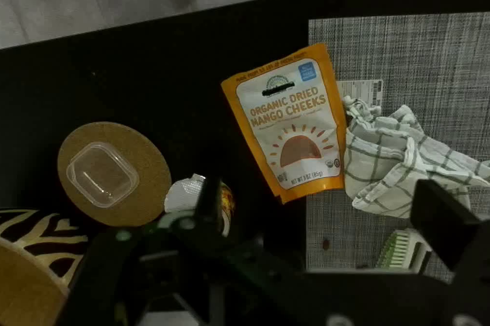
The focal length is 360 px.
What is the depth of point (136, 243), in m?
0.105
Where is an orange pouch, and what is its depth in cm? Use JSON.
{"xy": [294, 122], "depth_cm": 46.8}
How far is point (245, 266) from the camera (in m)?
0.088
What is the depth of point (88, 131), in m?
0.530
